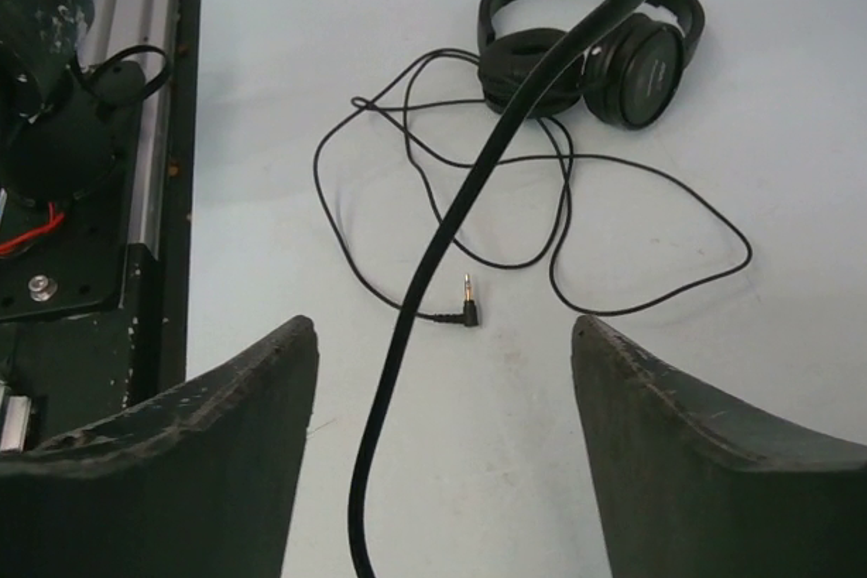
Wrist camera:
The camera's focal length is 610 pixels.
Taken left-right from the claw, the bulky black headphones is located 11cm right.
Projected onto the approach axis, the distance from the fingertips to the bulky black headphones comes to 23cm.
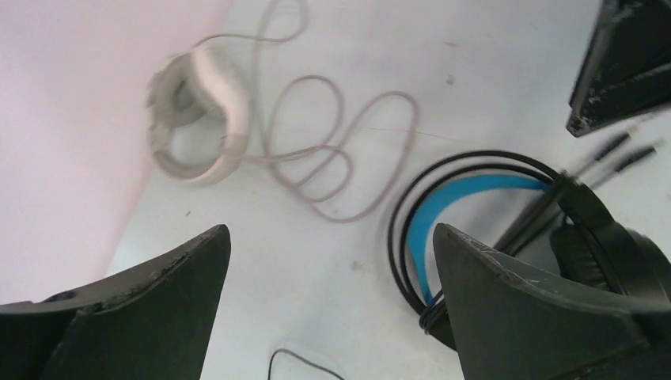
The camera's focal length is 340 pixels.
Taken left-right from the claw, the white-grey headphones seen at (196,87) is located 19cm left.
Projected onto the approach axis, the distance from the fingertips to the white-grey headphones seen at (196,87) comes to 32cm.
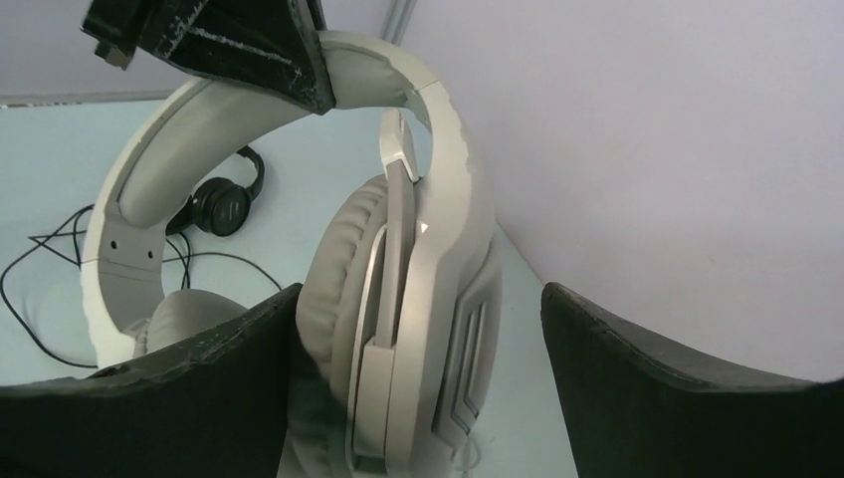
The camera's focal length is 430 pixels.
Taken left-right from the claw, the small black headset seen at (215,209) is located 24cm left.
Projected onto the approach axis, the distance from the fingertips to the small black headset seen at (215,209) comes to 26cm.
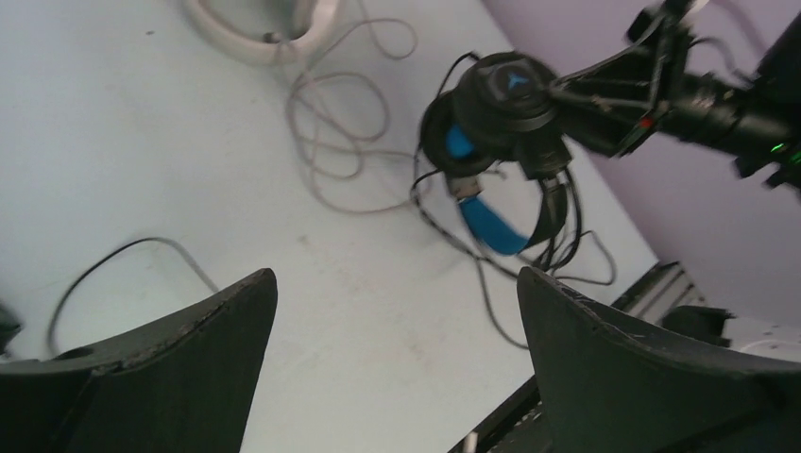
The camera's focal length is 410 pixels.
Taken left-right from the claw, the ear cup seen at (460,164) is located 6cm right.
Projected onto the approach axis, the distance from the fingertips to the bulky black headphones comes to 21cm.
